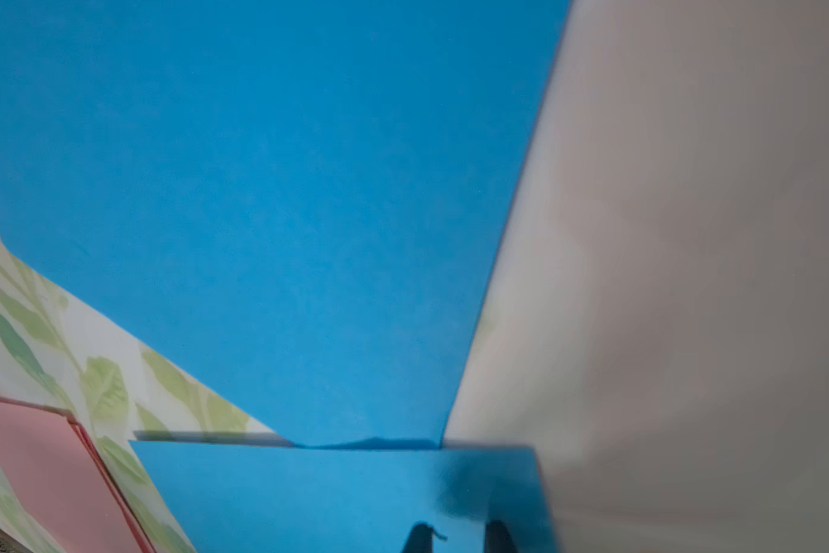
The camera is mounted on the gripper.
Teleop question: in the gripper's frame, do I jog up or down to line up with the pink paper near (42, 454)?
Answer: Down
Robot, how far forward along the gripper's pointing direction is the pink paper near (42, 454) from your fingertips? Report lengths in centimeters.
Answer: 12.4 centimeters
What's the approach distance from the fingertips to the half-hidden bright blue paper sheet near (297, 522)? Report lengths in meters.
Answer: 0.033 meters
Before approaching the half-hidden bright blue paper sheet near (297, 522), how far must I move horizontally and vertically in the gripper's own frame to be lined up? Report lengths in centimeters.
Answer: Left by 5.8 centimeters, then down by 4.0 centimeters
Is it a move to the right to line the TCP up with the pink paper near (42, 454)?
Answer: No
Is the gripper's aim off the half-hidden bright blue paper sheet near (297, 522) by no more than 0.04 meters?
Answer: No
